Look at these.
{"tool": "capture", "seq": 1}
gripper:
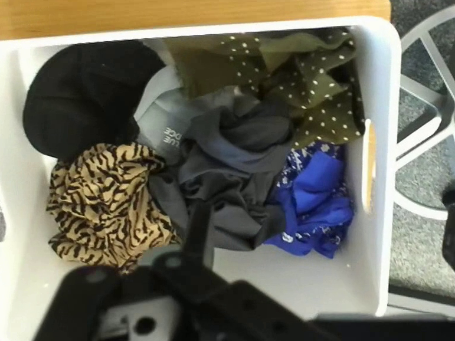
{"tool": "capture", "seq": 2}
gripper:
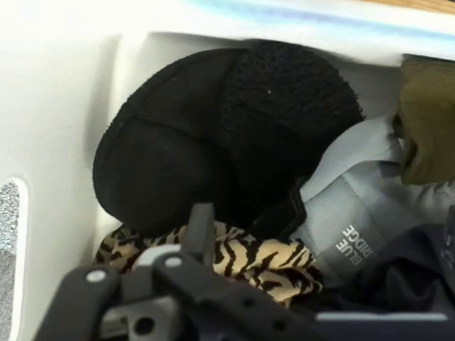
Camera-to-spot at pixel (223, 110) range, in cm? 24.4 cm
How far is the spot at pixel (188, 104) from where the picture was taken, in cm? 24.5 cm
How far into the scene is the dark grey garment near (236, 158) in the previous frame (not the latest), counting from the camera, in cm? 38.6 cm
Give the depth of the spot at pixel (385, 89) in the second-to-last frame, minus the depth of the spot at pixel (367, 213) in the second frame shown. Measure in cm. 11.8 cm
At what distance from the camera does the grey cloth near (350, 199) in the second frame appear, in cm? 22.6 cm
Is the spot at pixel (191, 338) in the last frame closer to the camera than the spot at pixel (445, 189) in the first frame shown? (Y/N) Y
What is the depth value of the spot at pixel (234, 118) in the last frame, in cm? 24.5 cm
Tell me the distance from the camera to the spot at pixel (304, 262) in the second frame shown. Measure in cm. 22.1 cm
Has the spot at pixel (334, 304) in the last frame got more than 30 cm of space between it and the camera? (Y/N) N
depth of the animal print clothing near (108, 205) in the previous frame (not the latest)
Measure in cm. 45.6 cm
